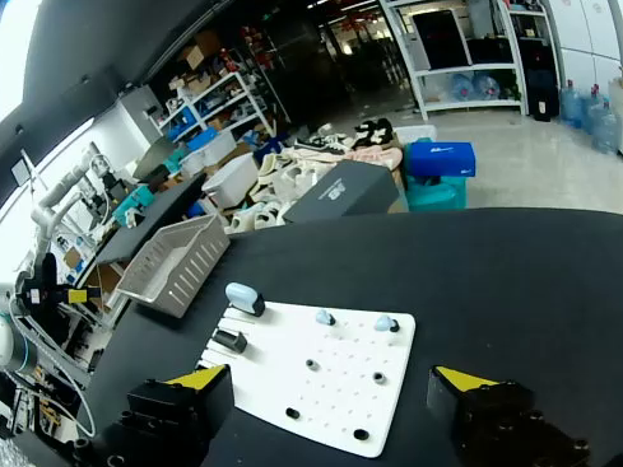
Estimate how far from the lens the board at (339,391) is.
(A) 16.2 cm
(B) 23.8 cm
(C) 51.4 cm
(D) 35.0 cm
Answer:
B
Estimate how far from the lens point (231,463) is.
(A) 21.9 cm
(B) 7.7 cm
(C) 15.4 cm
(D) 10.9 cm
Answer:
A
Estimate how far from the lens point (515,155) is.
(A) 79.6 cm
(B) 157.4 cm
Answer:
B
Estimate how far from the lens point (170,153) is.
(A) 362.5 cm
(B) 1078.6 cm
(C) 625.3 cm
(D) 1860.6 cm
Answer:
A
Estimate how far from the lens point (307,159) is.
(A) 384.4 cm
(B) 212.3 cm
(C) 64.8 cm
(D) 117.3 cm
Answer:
D
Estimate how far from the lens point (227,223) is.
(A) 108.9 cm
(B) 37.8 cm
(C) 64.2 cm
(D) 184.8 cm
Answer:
D
